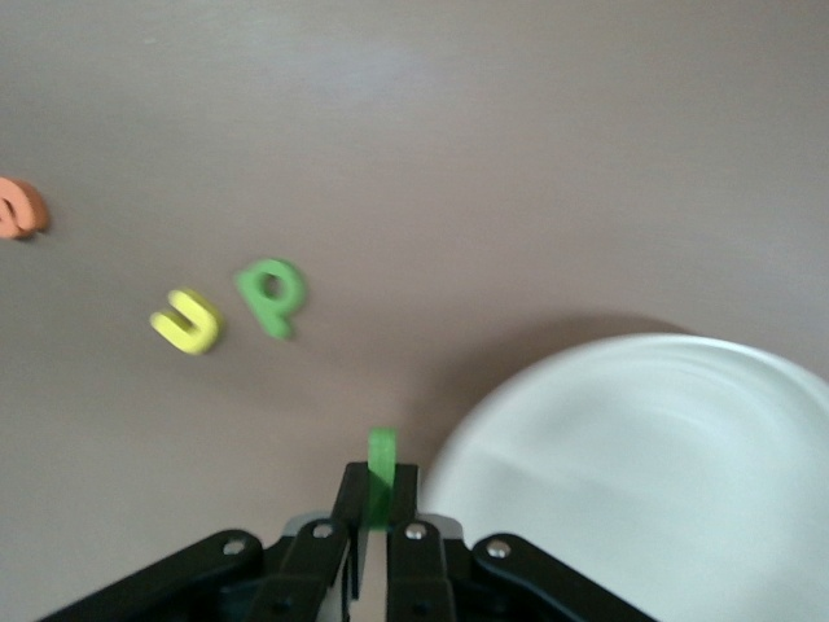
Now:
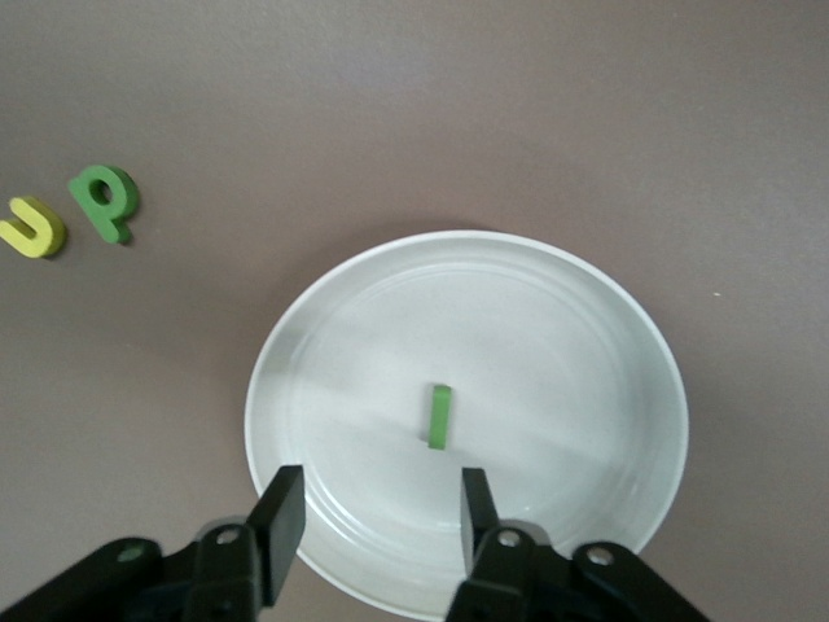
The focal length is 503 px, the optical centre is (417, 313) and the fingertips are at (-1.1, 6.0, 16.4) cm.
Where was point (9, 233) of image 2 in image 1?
[166, 327]
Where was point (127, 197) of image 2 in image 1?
[296, 291]
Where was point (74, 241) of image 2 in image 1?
[232, 336]
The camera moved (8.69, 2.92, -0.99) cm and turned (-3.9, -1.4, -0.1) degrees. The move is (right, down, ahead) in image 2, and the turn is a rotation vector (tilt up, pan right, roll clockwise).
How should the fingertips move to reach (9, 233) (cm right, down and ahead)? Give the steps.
Same point in image 1: (166, 327)
Lens distortion: small
Without the rotation = (166, 327) rotated by (3.9, 1.4, 0.1) degrees = (181, 292)
Disparity in x = 181 − 9 = 172 px
Pixels from centre = 181 − 417 = -236 px
Depth = (focal length × move right − pixels from centre × move ahead) / disparity = (503 × 8.69 − (-236) × (-0.99)) / 172 = (4371.07 − 233.64) / 172 = 4137.43 / 172 = 24.1 cm
Right of the camera ≈ -19.8 cm
Down from the camera ≈ -3.8 cm
From the fingertips = (right, down, depth) − fingertips = (-19.8, -3.8, 24.1) − (-1.1, 6.0, 16.4) = (-18.7, -9.8, 7.7) cm
Between the fingers? no
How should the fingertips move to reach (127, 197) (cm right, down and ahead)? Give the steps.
Same point in image 1: (296, 291)
Lens distortion: small
Without the rotation = (296, 291) rotated by (3.9, 1.4, 0.1) degrees = (308, 257)
Disparity in x = 308 − 127 = 181 px
Pixels from centre = 308 − 417 = -109 px
Depth = (focal length × move right − pixels from centre × move ahead) / disparity = (503 × 8.69 − (-109) × (-0.99)) / 181 = (4371.07 − 107.91) / 181 = 4263.16 / 181 = 23.6 cm
Right of the camera ≈ -13.8 cm
Down from the camera ≈ -5.5 cm
From the fingertips = (right, down, depth) − fingertips = (-13.8, -5.5, 23.6) − (-1.1, 6.0, 16.4) = (-12.7, -11.5, 7.2) cm
Between the fingers? no
